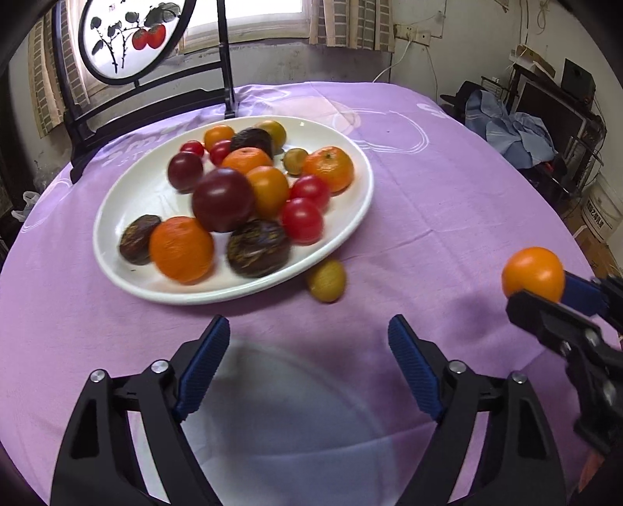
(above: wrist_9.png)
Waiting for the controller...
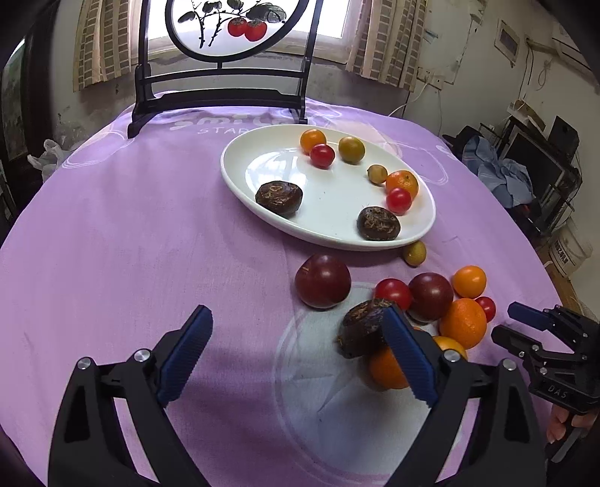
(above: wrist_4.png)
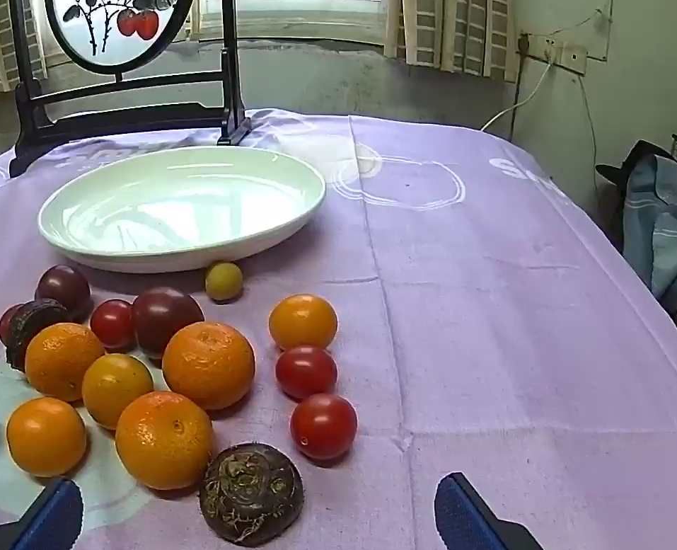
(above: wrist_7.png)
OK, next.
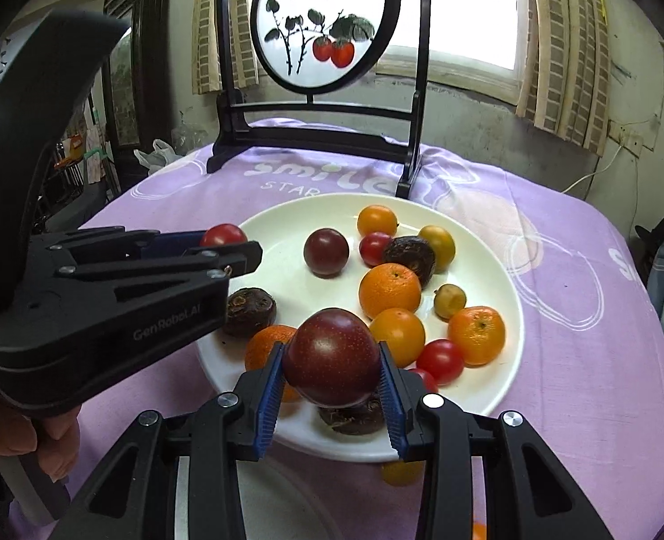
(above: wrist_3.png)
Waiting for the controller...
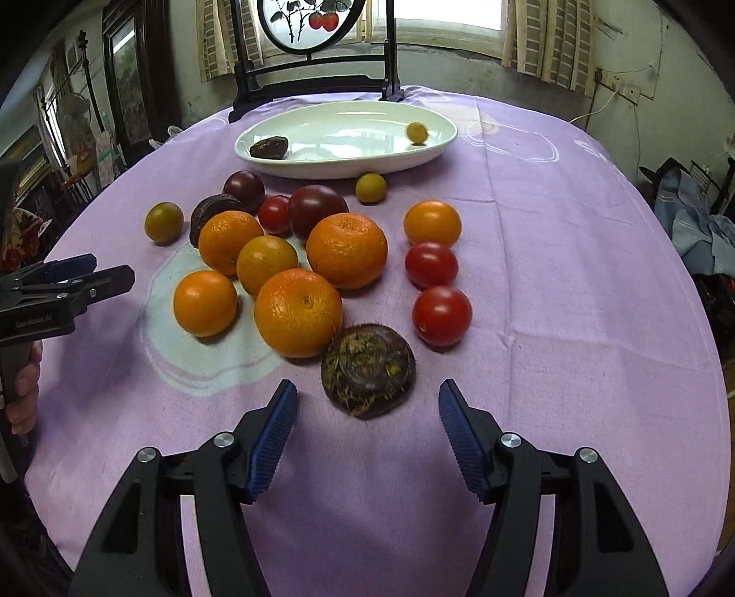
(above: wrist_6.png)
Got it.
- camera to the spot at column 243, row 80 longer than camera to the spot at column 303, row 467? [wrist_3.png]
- yes
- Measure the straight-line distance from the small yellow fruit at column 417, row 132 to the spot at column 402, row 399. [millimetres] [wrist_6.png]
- roughly 287mm
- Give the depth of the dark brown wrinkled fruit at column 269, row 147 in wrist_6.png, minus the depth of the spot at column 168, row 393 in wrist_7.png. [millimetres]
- 77mm
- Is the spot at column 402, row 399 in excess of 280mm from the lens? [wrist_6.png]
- no
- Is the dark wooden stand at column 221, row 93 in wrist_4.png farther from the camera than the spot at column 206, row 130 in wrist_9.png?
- yes
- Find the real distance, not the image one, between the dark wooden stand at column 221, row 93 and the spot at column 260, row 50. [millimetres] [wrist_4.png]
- roughly 123mm
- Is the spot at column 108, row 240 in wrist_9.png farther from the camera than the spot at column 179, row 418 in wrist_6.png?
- yes
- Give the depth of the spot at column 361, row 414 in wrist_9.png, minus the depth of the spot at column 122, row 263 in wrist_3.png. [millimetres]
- 32mm
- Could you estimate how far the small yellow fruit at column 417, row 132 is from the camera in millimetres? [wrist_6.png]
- roughly 269mm
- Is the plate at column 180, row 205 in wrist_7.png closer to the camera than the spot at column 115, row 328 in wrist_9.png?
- no
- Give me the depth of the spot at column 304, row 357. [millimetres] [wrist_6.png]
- roughly 131mm
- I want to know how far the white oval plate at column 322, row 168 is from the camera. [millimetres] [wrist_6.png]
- roughly 202mm
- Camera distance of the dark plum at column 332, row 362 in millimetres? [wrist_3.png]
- roughly 91mm
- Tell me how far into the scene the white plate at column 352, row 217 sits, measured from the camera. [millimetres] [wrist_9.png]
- roughly 148mm
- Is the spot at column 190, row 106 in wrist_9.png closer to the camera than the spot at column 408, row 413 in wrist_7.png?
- no
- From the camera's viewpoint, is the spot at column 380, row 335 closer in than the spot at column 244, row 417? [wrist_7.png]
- no
